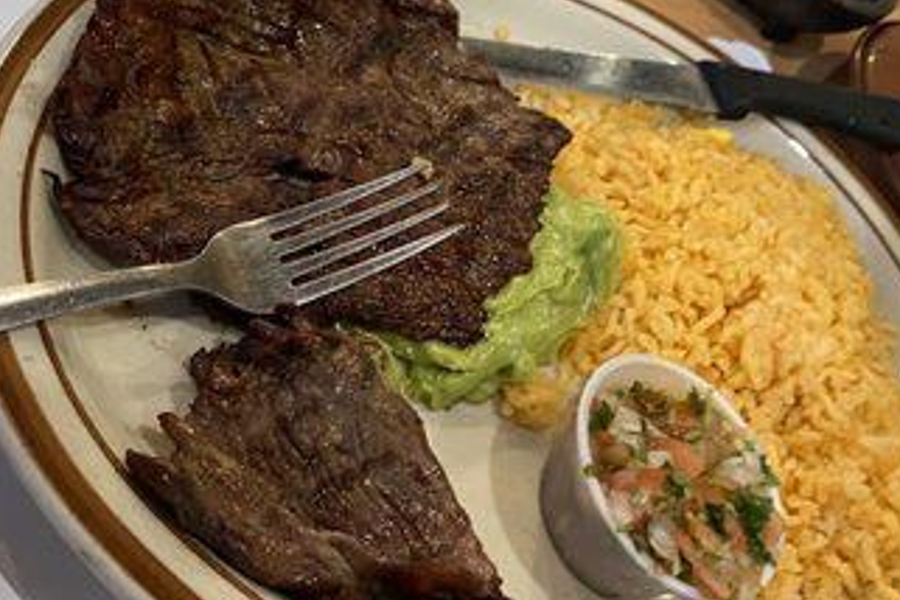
Q: The sliced steak piece at (292, 102) or the knife with black handle, farther from camera?
A: knife with black handle
Q: For the log: distance between the sliced steak piece at (292, 102) and the knife with black handle at (710, 91), in cm? Digits only.
A: 16.8
